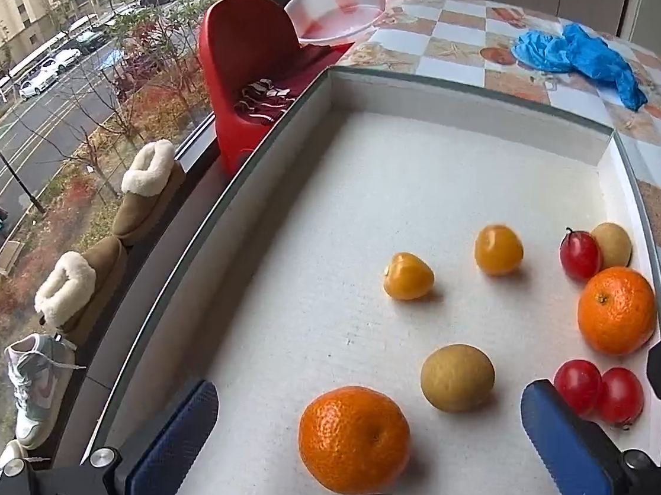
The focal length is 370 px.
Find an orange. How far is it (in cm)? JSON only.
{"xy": [354, 440], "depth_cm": 9.9}
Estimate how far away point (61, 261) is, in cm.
53.7
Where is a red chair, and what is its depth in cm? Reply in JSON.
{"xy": [246, 65], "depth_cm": 72.4}
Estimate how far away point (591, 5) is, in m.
0.978
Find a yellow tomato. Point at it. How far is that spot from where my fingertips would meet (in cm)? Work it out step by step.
Where the fingertips would meet: pixel (367, 370), depth ≈ 13.1 cm
Yellow tomato: pixel (497, 249), depth ≈ 15.3 cm
Forward = object depth - fingertip depth = 15.3 - 13.1 = 2.2 cm
Right of the fingertips ≈ 5.7 cm
Down from the fingertips ≈ -4.6 cm
Straight-line distance = sqrt(forward^2 + right^2 + down^2) = sqrt(2.2^2 + 5.7^2 + (-4.6)^2) = 7.6 cm
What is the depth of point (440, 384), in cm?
12.1
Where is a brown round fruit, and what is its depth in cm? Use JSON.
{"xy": [458, 377], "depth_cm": 12.0}
